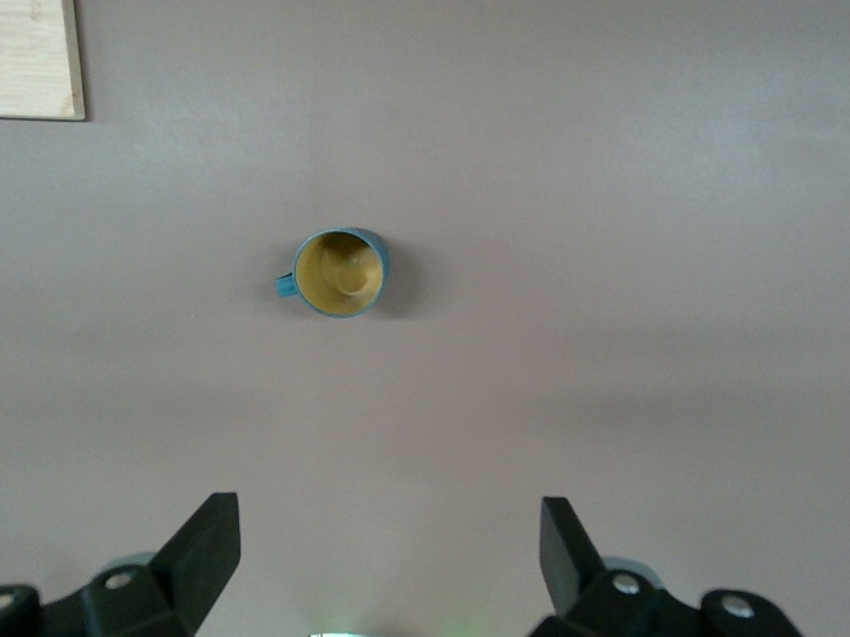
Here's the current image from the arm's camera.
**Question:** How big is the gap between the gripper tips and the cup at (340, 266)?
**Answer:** 0.415 m.

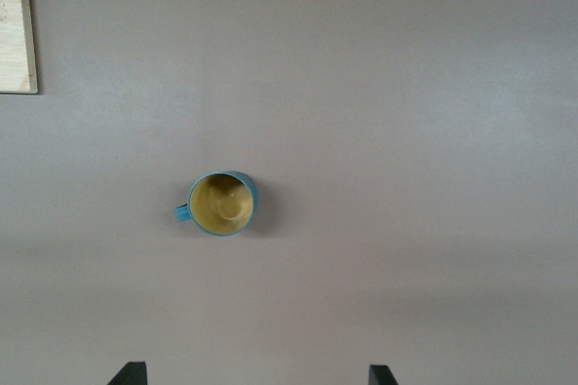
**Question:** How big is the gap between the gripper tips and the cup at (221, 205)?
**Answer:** 0.420 m.

